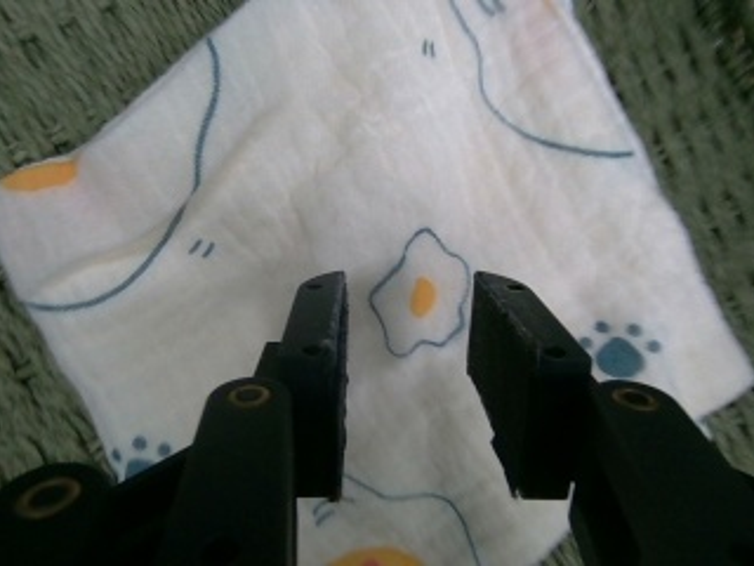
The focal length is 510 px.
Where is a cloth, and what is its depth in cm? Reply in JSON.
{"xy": [387, 140], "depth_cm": 12.2}
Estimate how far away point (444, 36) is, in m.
0.12
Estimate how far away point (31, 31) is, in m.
0.13
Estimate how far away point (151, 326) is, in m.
0.12
